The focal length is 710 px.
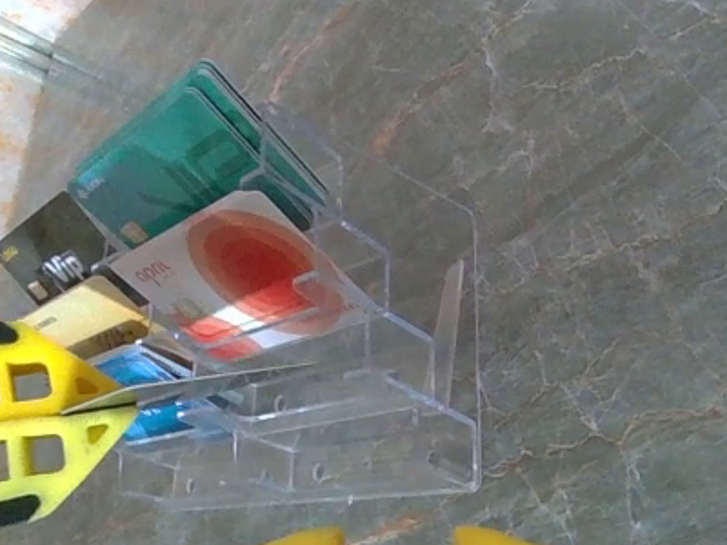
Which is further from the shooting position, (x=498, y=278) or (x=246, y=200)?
(x=498, y=278)

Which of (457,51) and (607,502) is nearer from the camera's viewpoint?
(607,502)

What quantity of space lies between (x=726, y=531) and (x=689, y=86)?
0.13 meters

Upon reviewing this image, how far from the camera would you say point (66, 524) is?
453mm

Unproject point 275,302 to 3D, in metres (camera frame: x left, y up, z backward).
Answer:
(0.029, -0.010, -0.239)

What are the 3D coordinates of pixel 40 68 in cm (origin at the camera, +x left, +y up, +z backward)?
(38.3, 24.3, -86.8)

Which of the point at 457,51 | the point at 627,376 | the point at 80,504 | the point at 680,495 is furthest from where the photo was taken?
the point at 80,504

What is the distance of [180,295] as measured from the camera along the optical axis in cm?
25.9

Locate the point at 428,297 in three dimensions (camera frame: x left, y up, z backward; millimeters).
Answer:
(-25, -10, -275)

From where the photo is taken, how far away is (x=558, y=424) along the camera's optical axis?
21.8 centimetres

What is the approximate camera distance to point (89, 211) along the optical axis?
0.870 feet

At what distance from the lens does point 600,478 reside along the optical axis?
0.665 ft

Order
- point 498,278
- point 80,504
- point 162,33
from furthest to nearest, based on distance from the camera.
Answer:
point 162,33 > point 80,504 > point 498,278

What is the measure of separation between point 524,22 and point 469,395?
14.8cm

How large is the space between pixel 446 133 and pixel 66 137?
20.06 inches

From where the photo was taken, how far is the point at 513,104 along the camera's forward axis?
0.891 ft

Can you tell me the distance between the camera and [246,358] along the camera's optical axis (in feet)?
0.91

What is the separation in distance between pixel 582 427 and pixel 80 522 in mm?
347

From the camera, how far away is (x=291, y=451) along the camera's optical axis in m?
0.31

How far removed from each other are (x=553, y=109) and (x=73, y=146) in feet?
1.73

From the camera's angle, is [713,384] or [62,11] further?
[62,11]

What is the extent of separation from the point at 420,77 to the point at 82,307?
0.17 meters

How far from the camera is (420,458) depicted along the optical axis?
0.26 meters
